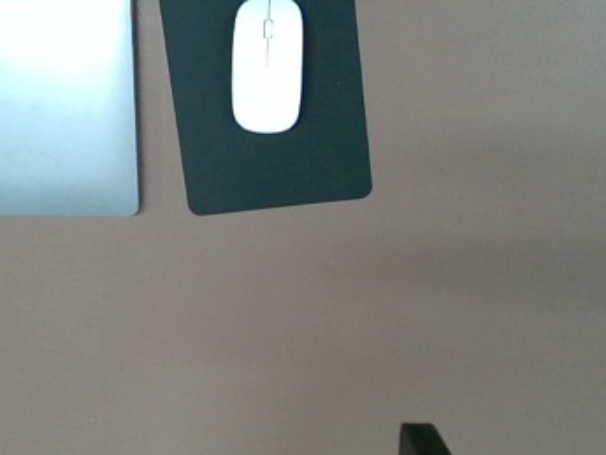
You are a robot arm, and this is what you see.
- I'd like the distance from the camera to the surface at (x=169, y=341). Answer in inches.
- 25.1 in
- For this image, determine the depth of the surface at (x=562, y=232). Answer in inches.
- 24.5 in
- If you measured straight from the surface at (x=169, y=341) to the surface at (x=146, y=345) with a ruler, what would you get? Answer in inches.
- 0.9 in
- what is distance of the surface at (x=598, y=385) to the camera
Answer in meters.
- 0.657 m
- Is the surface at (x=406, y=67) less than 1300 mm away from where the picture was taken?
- yes
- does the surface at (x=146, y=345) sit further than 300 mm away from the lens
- yes
